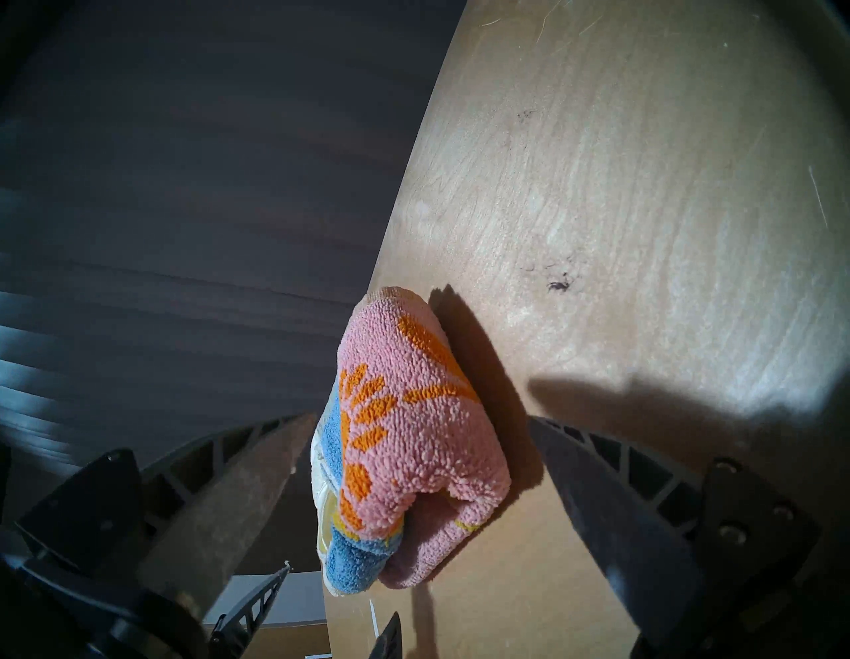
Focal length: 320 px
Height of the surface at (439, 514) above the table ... 2.4 centimetres.
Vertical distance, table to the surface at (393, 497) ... 6.1 centimetres.
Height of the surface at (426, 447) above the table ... 5.1 centimetres.
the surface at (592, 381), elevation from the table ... 0.0 centimetres.
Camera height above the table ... 10.9 centimetres.
